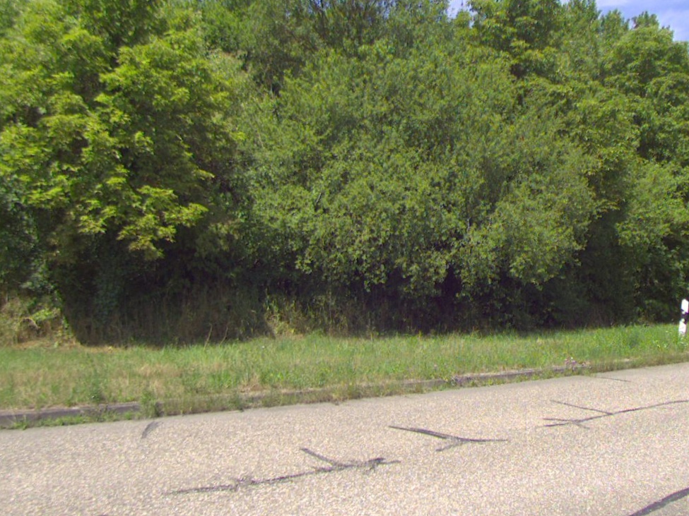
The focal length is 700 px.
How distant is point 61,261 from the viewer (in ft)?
42.1

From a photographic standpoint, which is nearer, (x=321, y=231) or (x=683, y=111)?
(x=321, y=231)

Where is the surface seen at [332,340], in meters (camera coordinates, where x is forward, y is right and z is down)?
(12.55, -0.20, 1.43)

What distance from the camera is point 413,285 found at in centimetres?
1711

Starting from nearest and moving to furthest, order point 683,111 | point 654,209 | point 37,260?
point 37,260 < point 654,209 < point 683,111

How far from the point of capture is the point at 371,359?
33.3ft

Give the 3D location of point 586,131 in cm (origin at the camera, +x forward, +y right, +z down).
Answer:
(1762, 614, -308)

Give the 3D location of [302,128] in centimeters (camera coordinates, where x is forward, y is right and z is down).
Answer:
(1683, -100, -296)

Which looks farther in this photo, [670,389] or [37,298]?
[37,298]

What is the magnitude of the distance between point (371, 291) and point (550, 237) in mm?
4571

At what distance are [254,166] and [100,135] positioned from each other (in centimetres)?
537

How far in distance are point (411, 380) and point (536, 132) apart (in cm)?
900

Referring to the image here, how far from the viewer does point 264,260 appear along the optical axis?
15482 millimetres

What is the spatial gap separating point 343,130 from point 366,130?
72cm

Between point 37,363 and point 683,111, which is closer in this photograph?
point 37,363

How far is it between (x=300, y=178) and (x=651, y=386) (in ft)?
28.1

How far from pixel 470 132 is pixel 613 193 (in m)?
5.37

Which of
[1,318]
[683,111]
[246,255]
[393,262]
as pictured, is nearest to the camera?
[1,318]

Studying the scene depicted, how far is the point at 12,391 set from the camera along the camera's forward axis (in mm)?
7418

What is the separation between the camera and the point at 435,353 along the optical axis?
1065 cm

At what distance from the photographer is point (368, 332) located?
16232mm

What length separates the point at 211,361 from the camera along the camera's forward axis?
9.74m

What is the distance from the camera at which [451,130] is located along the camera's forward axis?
15.5 m
